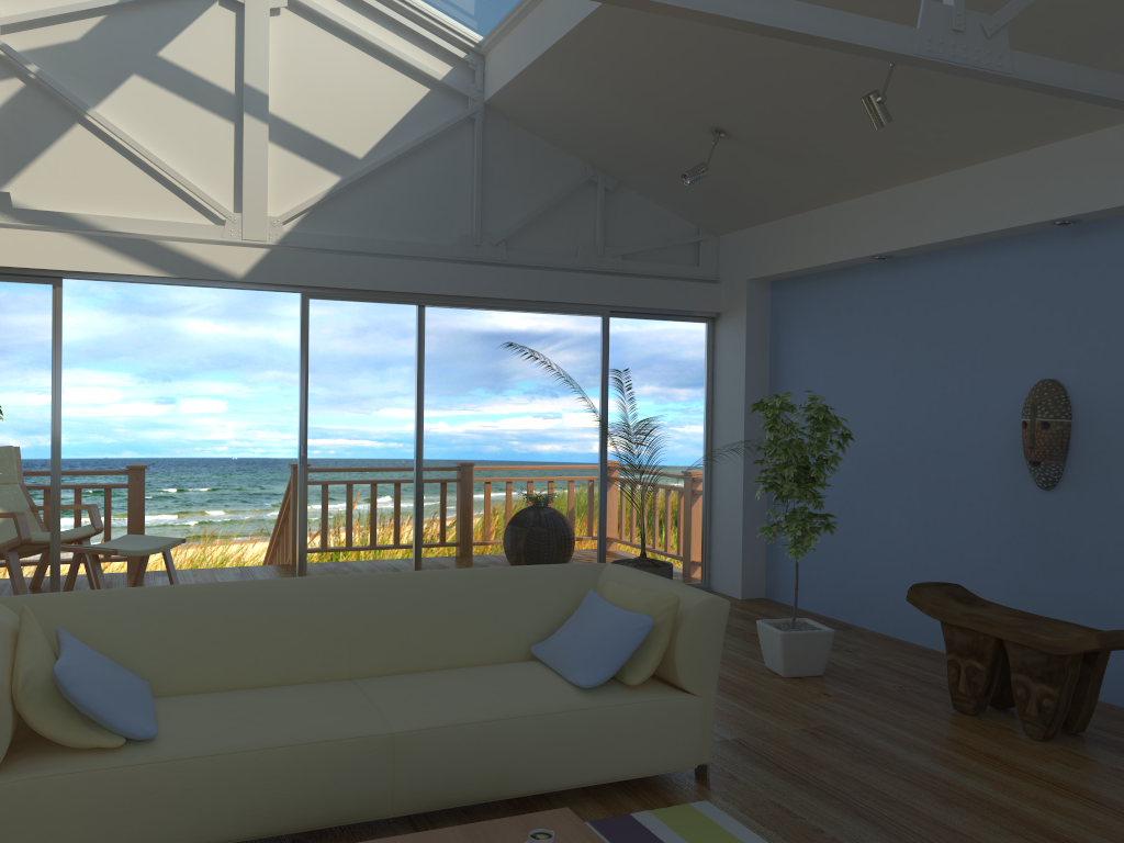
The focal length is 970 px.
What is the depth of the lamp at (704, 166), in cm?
550.9
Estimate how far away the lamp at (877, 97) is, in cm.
423.9
